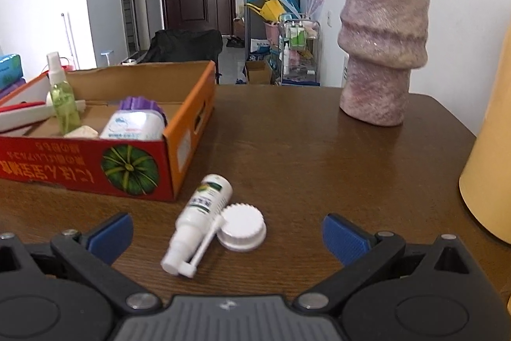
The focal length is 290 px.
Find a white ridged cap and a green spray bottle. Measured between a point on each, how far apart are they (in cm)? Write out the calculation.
White ridged cap: pixel (242, 226), depth ≈ 22.3 cm
Green spray bottle: pixel (61, 97), depth ≈ 33.2 cm
Gap across the image ≈ 26.2 cm
Depth gap = 33.2 - 22.3 = 10.9 cm
Total distance = sqrt(gap across the image^2 + depth gap^2) = sqrt(26.2^2 + 10.9^2) = 28.4 cm
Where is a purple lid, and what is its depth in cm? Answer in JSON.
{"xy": [142, 104], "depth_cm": 31.9}
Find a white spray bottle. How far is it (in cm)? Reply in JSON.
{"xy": [202, 216], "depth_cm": 22.1}
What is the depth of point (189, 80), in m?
0.43
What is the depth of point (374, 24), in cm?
31.0
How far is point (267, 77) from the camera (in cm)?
213.9
